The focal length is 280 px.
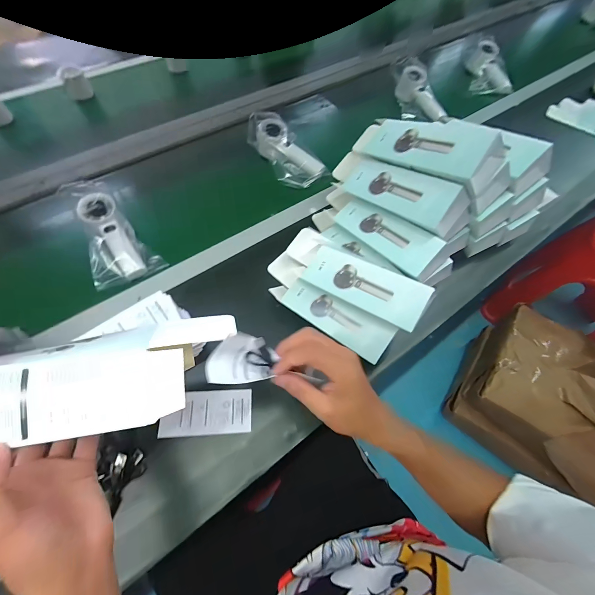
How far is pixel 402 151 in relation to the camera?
38.9 cm

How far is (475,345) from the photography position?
120.8 centimetres

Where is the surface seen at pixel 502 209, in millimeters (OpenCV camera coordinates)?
(313, -134, 435)

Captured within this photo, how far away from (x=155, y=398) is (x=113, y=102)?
93.1cm

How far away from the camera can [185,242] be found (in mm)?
822

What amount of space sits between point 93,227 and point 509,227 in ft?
2.328

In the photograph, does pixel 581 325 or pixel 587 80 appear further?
pixel 581 325

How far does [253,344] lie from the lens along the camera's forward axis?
0.268 m

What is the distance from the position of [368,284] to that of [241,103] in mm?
648

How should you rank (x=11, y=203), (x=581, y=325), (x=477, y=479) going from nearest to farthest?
(x=477, y=479) → (x=11, y=203) → (x=581, y=325)

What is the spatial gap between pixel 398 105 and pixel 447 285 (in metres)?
0.568

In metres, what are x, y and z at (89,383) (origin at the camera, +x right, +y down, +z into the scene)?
(-0.154, 0.064, 0.211)

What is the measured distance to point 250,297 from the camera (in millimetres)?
591

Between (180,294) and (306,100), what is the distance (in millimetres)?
609

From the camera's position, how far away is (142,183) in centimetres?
72.2

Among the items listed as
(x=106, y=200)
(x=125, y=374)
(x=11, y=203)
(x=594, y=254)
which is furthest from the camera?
(x=594, y=254)

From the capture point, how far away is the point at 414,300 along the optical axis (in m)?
0.337

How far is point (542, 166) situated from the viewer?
1.366ft

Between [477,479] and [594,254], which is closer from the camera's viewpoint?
[477,479]

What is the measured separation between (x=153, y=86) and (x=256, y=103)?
0.325 metres

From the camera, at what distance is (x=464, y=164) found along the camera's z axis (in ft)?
1.099

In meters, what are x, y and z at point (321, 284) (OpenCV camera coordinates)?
(0.033, -0.018, 0.391)
